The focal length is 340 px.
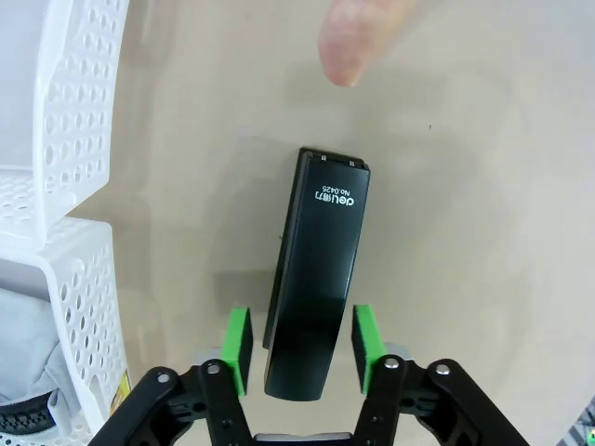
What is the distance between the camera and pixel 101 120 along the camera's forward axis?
0.452 ft

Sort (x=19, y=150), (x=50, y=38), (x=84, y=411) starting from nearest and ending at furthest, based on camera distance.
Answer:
(x=50, y=38)
(x=84, y=411)
(x=19, y=150)

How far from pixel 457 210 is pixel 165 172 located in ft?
0.513

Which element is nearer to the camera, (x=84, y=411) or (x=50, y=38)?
(x=50, y=38)

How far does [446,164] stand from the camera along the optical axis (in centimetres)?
16.4

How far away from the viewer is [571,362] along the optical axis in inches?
8.69

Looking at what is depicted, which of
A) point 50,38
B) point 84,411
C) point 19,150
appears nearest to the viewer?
point 50,38

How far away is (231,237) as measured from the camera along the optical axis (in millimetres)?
173

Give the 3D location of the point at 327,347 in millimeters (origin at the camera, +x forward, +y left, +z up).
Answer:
(143, -12, -52)

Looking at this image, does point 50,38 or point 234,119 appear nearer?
point 50,38

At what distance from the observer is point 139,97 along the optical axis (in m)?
0.148

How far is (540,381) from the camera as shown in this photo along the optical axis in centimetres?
22.4

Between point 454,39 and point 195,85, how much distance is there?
0.133 metres

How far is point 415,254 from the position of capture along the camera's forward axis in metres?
0.179

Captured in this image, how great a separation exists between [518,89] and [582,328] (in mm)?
211

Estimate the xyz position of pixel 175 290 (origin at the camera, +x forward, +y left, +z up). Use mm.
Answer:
(182, 72, -35)

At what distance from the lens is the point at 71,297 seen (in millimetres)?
119

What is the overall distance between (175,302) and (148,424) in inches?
4.24

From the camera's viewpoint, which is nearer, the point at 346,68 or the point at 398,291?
the point at 346,68

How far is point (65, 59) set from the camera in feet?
0.296

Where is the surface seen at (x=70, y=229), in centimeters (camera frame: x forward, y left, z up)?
(13.9, 11.3, 0.0)

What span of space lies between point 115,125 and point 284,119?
8.9cm

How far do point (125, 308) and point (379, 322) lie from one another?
0.155 m
